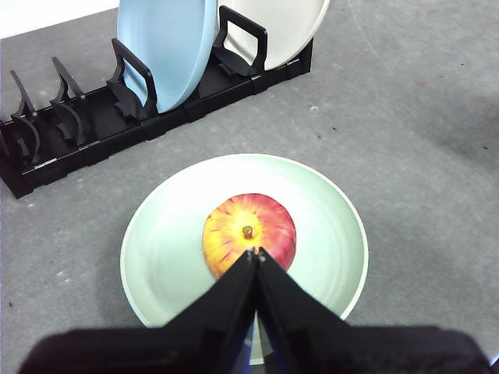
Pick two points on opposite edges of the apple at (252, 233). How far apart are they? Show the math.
True size ≈ 7.7 cm
Edges: (202, 239), (295, 228)
Size in the image = sqrt((295 - 202)^2 + (239 - 228)^2) = 94 px
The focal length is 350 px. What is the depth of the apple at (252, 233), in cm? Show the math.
Distance = focal length * true size / size in the image = 350 * 7.7 / 94 = 28.7 cm
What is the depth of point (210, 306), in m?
0.087
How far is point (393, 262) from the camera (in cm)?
30.0
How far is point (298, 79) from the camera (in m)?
0.496
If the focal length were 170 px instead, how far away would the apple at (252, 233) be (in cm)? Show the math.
Distance = focal length * true size / size in the image = 170 * 7.7 / 94 = 13.9 cm
